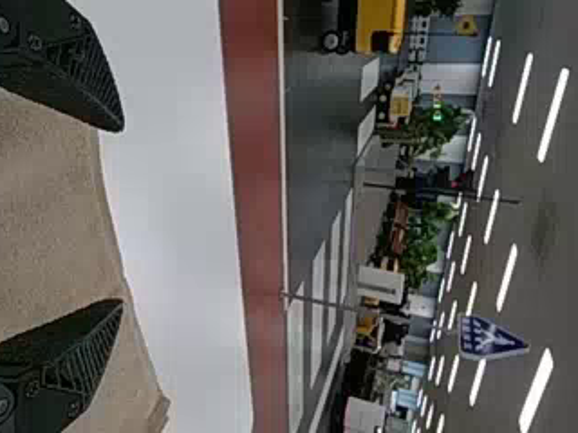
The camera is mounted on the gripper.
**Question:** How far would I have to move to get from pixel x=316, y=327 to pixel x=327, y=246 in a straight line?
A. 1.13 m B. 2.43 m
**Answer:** A. 1.13 m

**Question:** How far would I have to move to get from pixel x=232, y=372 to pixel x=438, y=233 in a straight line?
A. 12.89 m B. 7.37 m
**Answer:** A. 12.89 m

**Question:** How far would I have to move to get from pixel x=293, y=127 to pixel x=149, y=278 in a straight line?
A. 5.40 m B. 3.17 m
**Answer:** B. 3.17 m

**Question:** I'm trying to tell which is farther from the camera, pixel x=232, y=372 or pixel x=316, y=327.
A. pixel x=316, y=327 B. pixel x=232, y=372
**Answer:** A. pixel x=316, y=327

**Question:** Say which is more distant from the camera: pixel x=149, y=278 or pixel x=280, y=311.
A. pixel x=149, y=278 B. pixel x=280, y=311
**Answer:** B. pixel x=280, y=311

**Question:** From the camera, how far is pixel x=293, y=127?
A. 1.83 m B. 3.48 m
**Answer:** B. 3.48 m

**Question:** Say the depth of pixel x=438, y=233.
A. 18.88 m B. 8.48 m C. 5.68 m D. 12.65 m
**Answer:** D. 12.65 m

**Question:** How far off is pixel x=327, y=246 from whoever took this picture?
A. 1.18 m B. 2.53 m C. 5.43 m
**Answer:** C. 5.43 m

